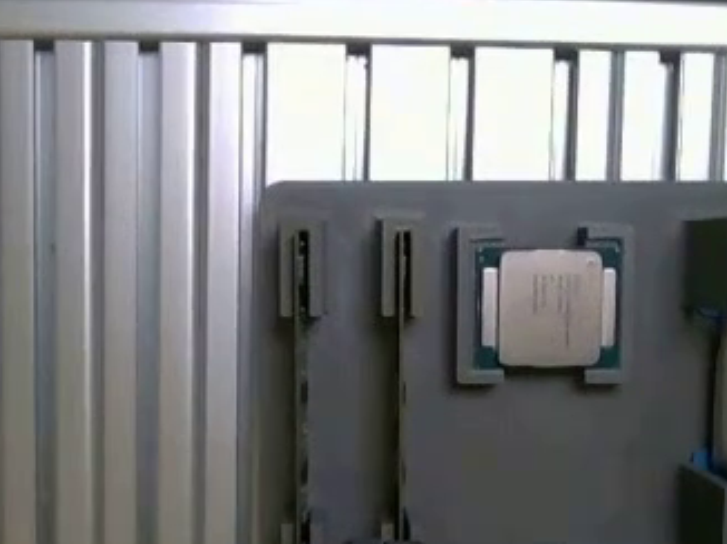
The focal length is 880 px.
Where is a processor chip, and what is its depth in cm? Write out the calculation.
Position in the image: (549, 288)
Endpoints: (553, 250), (553, 366)
Size in pixels = 366 - 250 = 116 px
Physical size ~ 4.2 cm
Distance = focal length * physical size / size in pixels = 880 * 4.2 / 116 = 31.9 cm
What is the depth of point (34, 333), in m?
0.341
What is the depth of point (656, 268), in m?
0.332
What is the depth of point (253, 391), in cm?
34.2
